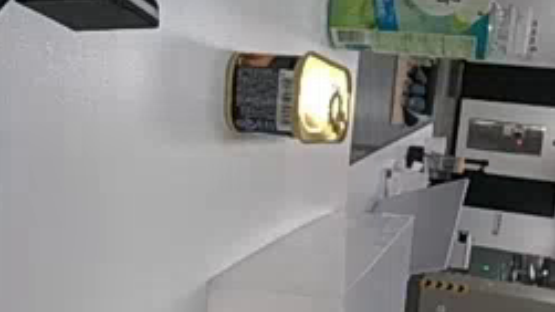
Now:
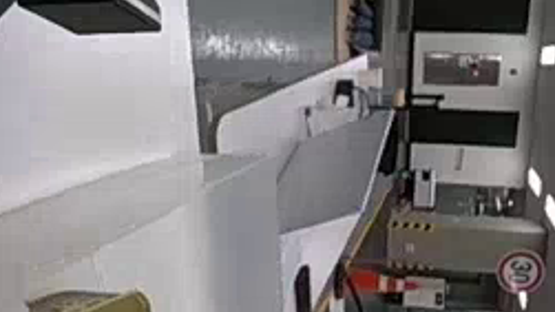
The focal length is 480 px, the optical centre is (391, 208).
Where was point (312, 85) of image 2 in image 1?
[391, 149]
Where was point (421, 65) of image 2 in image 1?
[466, 130]
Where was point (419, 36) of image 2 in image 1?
[465, 103]
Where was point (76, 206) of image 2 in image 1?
[312, 246]
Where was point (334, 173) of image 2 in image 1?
[416, 232]
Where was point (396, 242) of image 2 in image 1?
[428, 301]
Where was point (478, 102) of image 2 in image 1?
[519, 170]
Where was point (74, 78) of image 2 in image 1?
[303, 154]
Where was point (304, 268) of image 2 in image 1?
out of view
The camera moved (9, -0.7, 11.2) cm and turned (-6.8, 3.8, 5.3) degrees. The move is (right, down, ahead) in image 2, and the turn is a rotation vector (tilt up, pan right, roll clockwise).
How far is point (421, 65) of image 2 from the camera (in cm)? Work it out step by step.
Same point in image 1: (466, 130)
Lens distortion: small
With the camera's turn undone = (466, 130) rotated by (6.8, -3.8, -5.3) degrees = (425, 66)
Disparity in x = 425 − 421 = 4 px, too small to triangulate
Depth ≈ 1060.0 cm
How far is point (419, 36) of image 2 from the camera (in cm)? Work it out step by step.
Same point in image 1: (465, 103)
Lens distortion: small
With the camera's turn undone = (465, 103) rotated by (6.8, -3.8, -5.3) degrees = (422, 37)
Disparity in x = 422 − 419 = 3 px, too small to triangulate
Depth ≈ 1043.5 cm
